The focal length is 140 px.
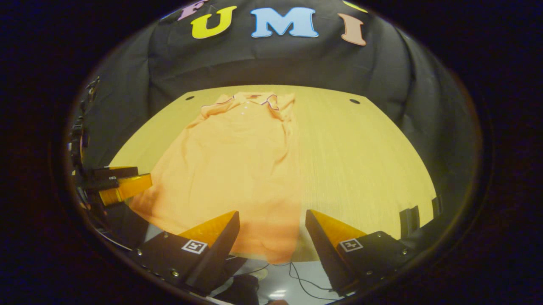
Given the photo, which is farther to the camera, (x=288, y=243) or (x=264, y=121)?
(x=264, y=121)

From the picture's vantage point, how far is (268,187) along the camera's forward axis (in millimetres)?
218

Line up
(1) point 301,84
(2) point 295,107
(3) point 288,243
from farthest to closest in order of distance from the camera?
(1) point 301,84 → (2) point 295,107 → (3) point 288,243

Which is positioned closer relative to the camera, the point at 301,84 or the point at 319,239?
the point at 319,239

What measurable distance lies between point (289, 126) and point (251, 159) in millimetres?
146

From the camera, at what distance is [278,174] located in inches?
9.29

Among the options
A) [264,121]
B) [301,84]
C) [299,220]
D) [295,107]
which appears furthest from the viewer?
[301,84]

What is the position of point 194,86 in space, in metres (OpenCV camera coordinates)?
(-0.510, -0.519, 0.665)

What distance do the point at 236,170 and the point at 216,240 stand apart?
6.70 inches

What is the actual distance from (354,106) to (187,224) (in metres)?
0.67

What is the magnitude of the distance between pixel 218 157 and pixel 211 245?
21.5cm

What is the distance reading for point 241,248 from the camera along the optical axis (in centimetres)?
14.5

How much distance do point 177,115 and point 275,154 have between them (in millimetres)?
466

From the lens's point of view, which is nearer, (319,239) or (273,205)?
(319,239)

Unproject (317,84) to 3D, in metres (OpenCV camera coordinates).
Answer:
(0.250, -0.439, 0.614)

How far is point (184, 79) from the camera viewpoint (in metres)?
0.62

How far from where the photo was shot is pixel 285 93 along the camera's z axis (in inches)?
20.80

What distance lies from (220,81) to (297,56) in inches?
18.21

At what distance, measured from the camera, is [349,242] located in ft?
0.21

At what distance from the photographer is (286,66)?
0.56 m

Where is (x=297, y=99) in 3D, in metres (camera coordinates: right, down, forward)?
(0.098, -0.248, 0.479)

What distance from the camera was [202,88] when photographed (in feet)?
2.23

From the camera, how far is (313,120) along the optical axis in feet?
1.21
